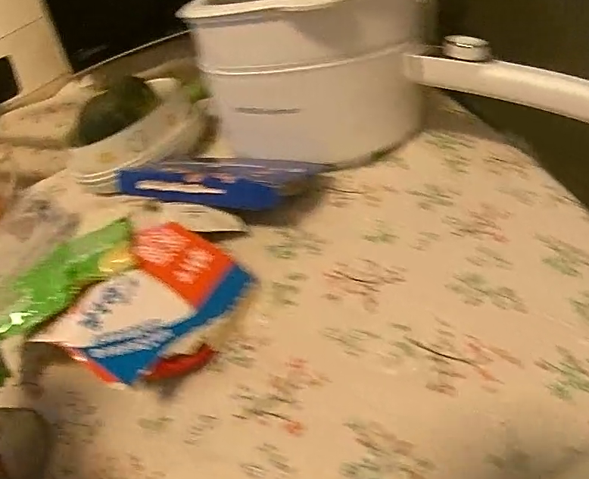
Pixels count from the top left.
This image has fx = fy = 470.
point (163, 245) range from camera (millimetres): 324
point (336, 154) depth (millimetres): 442
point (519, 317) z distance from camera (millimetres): 282
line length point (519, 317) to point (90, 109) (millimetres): 483
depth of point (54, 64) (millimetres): 669
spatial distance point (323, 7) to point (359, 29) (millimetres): 48
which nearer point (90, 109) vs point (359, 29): point (359, 29)
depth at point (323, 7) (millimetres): 330
